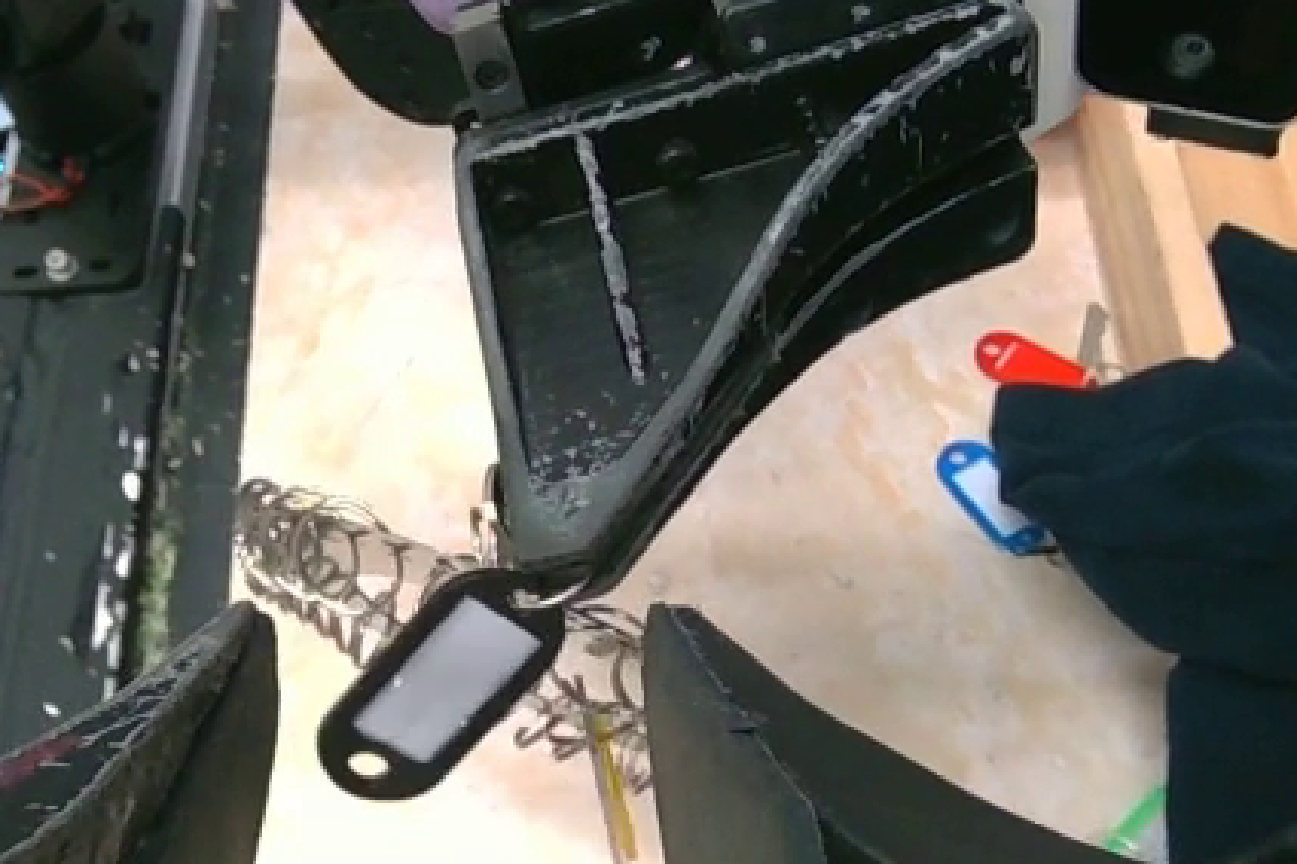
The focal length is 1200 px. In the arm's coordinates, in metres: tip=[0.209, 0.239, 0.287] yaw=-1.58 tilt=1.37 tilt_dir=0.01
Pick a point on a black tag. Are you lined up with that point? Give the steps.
Black tag: at (474, 648)
Spot straight below the gripper: (491, 705)
Error right in the image ≈ -0.001 m
Error up in the image ≈ 0.007 m
Image right, in the arm's axes = (cos(yaw), sin(yaw)) = (cos(-1.58), sin(-1.58)) = (-0.009, -1.000)
Image up, in the arm's axes = (-sin(yaw), cos(yaw)) = (1.000, -0.009)
Move = error right × image right + error up × image up = -0.001 × (-0.009, -1.000) + 0.007 × (1.000, -0.009) = (0.007, 0.001) m
New position = tip + move = (0.209, 0.239) + (0.007, 0.001) = (0.216, 0.240) m
Length of the move = √(0.007² + 0.001²) = 0.007 m
Lined up (within 0.02 m)? 0.007 < 0.02, so yes
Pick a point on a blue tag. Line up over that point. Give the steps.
Blue tag: at (968, 471)
Spot straight below the gripper: (491, 705)
Error right in the image ≈ 0.159 m
Error up in the image ≈ 0.157 m
Image right, in the arm's axes = (cos(yaw), sin(yaw)) = (cos(-1.58), sin(-1.58)) = (-0.009, -1.000)
Image up, in the arm's axes = (-sin(yaw), cos(yaw)) = (1.000, -0.009)
Move = error right × image right + error up × image up = 0.159 × (-0.009, -1.000) + 0.157 × (1.000, -0.009) = (0.156, -0.160) m
New position = tip + move = (0.209, 0.239) + (0.156, -0.160) = (0.365, 0.079) m
Length of the move = √(0.156² + (-0.160)²) = 0.223 m
Lined up before the move (within 0.02 m)? 0.223 ≥ 0.02, so no
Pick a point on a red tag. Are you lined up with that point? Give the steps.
Red tag: at (1008, 358)
Spot straight below the gripper: (491, 705)
Error right in the image ≈ 0.183 m
Error up in the image ≈ 0.206 m
Image right, in the arm's axes = (cos(yaw), sin(yaw)) = (cos(-1.58), sin(-1.58)) = (-0.009, -1.000)
Image up, in the arm's axes = (-sin(yaw), cos(yaw)) = (1.000, -0.009)
Move = error right × image right + error up × image up = 0.183 × (-0.009, -1.000) + 0.206 × (1.000, -0.009) = (0.204, -0.185) m
New position = tip + move = (0.209, 0.239) + (0.204, -0.185) = (0.413, 0.054) m
Length of the move = √(0.204² + (-0.185)²) = 0.275 m
Lined up (within 0.02 m)? 0.275 ≥ 0.02, so no
